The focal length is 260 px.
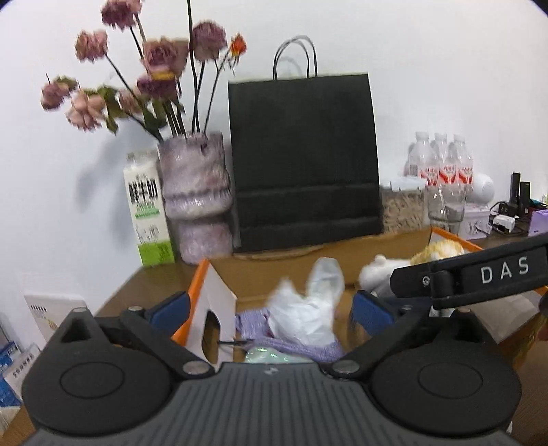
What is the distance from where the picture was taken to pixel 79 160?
21.06 inches

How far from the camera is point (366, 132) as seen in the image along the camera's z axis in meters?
0.403

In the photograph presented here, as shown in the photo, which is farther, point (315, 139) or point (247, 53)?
point (247, 53)

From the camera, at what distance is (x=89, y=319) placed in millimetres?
74

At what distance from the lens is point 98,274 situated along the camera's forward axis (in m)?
0.627

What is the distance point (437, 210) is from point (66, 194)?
94.2 centimetres

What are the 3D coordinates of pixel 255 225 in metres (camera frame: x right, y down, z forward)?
(-0.030, -0.007, 0.458)

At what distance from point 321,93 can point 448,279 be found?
15.83 inches

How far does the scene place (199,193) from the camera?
17.03 inches

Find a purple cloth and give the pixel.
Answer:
[315, 351]

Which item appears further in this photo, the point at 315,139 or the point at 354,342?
the point at 315,139

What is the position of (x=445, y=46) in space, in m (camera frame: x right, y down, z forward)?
(0.471, -0.496, 0.434)

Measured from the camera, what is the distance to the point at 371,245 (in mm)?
329

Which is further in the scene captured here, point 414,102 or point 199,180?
point 414,102

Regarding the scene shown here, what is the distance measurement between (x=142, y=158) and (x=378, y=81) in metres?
0.547

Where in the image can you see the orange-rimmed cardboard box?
(200,278)

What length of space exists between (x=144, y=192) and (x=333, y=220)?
0.367m

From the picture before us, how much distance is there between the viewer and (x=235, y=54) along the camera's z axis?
0.284m

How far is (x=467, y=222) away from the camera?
431 mm

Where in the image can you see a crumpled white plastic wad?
(308, 305)
